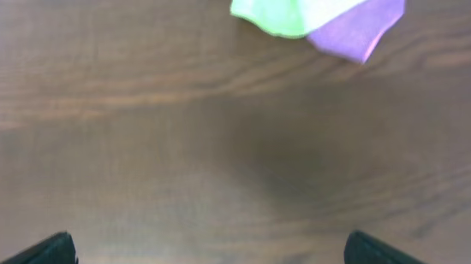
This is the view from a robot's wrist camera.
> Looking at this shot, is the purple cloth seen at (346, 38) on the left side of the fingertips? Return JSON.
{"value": false}
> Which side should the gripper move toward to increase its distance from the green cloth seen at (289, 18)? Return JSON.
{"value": "left"}
